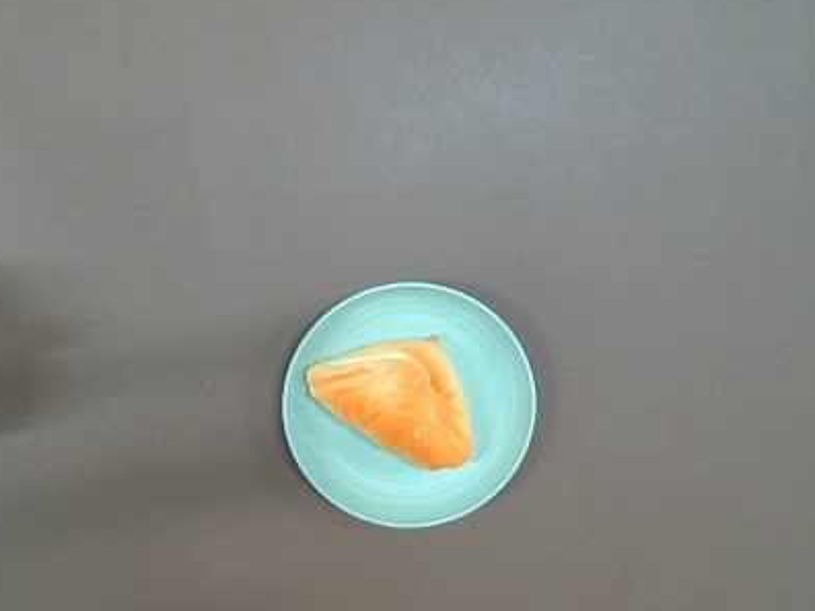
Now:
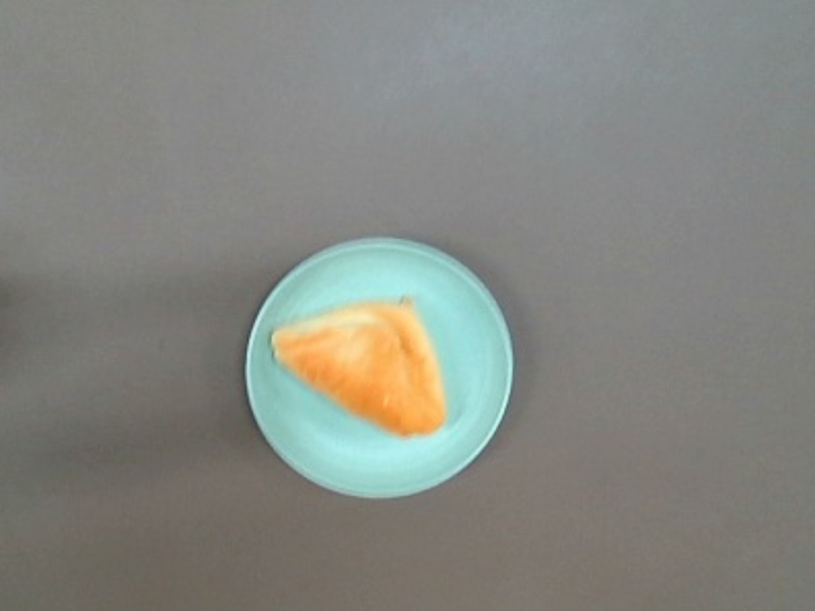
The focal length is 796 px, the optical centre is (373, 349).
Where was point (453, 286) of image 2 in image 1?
[479, 325]
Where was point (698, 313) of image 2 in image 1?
[711, 349]
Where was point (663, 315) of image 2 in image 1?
[678, 351]
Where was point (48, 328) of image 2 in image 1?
[93, 367]
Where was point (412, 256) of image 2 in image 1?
[440, 296]
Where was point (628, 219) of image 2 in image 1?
[642, 260]
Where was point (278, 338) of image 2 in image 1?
[314, 375]
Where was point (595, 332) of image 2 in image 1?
[614, 368]
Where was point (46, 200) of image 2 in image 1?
[95, 246]
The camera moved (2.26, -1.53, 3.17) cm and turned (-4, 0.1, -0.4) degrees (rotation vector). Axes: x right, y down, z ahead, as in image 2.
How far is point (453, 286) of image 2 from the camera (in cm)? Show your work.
Match in image 1: (479, 325)
Lens distortion: small
Corrected for the turn = (479, 325) rotated by (4, -0.1, 0.4) degrees = (478, 270)
Parallax in x = 478 − 453 = 25 px
Pixels from centre = 478 − 373 = 105 px
Depth = (focal length × move right − pixels from centre × move ahead) / parallax = (796 × 2.26 − 105 × 3.17) / 25 = (1798.96 − 332.85) / 25 = 1466.11 / 25 = 58.6 cm
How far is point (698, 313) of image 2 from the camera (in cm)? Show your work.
Match in image 1: (711, 349)
Lens distortion: small
Corrected for the turn = (711, 349) rotated by (4, -0.1, 0.4) degrees = (710, 296)
Parallax in y = 296 − 313 = -17 px
Pixels from centre = 296 − 349 = -53 px
Depth = (focal length × move down − pixels from centre × move ahead) / parallax = (796 × (-1.53) − (-53) × 3.17) / (-17) = (-1217.88 − (-168.01)) / (-17) = -1049.87 / (-17) = 61.8 cm
